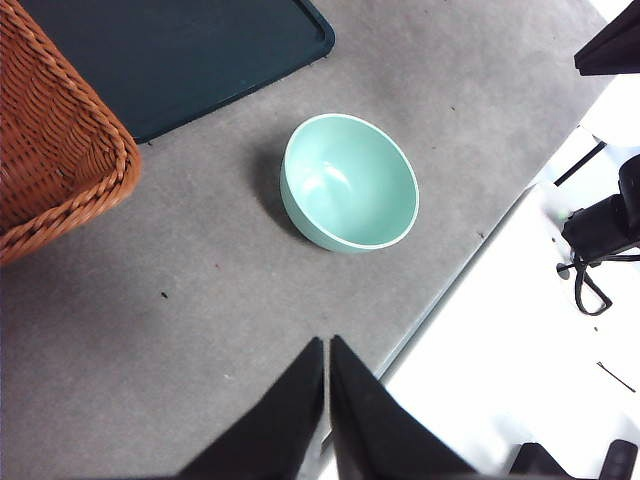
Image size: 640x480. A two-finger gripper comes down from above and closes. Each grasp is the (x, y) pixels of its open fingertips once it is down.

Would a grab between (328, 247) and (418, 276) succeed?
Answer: No

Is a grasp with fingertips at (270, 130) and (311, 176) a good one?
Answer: Yes

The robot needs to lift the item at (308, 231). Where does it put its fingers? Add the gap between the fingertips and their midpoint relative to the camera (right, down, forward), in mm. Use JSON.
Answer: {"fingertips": [[334, 201], [419, 229]], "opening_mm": 85, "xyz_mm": [44, -21, 389]}

